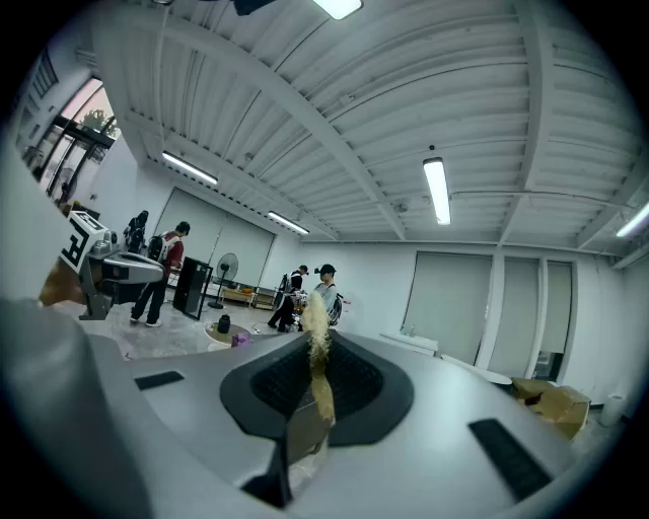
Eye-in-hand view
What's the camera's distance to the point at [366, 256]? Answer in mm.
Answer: roughly 3873 mm
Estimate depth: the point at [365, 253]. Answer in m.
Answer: roughly 3.928 m
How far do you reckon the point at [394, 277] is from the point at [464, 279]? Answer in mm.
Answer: roughly 1454 mm
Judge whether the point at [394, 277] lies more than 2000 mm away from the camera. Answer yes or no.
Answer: yes
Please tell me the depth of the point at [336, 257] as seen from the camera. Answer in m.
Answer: roughly 4.490 m
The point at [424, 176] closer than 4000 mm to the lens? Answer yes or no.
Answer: yes
